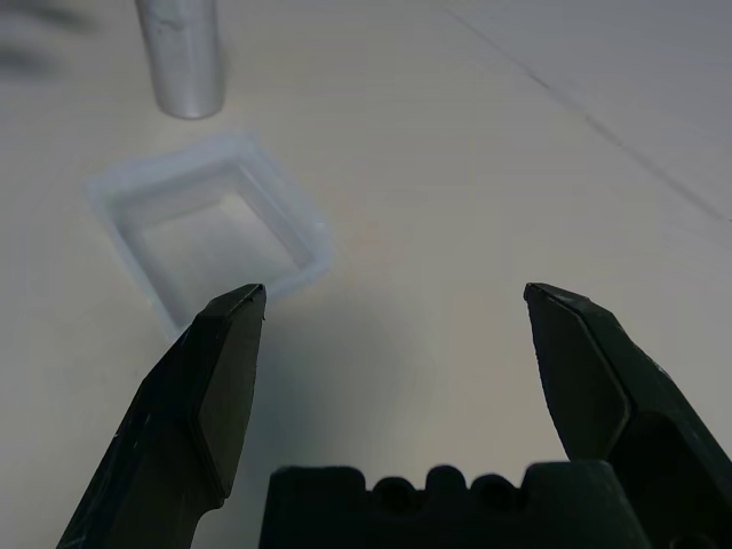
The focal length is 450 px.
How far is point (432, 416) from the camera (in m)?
0.24
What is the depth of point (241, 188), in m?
0.31
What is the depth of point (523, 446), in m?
0.24
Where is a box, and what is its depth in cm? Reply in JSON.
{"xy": [212, 229], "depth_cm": 29.0}
